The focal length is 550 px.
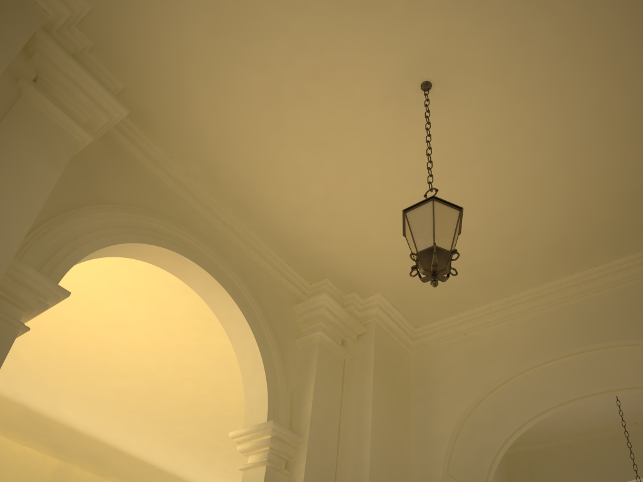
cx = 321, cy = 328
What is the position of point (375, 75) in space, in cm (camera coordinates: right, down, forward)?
(51, -242, 525)

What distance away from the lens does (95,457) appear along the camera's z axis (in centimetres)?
1416

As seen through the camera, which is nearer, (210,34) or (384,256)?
(210,34)

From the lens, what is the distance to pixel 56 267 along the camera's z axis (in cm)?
470

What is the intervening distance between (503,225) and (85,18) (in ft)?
16.0

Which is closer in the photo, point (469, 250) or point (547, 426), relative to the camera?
point (469, 250)

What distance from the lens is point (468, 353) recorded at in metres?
7.80

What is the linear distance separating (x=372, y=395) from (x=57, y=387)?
7.30 metres

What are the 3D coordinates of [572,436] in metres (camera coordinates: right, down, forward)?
(4.89, 2.10, 10.69)

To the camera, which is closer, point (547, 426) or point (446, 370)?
point (446, 370)

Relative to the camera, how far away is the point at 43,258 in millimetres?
4659

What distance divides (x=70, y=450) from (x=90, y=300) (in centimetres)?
684

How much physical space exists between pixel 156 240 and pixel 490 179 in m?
3.69

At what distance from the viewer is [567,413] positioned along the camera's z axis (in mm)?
10045

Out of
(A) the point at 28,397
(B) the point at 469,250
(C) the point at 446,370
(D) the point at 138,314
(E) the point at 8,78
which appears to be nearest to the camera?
(E) the point at 8,78

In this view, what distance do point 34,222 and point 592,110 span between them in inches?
208

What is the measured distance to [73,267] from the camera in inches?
319

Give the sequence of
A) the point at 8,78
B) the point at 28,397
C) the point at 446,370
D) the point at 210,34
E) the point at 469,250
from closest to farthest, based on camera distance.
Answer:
the point at 8,78, the point at 210,34, the point at 469,250, the point at 446,370, the point at 28,397

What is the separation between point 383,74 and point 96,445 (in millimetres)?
11568

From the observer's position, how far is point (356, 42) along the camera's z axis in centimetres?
501

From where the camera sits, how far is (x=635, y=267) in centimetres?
678

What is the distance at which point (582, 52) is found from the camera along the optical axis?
4904mm

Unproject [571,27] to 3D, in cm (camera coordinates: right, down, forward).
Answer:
(216, -260, 474)
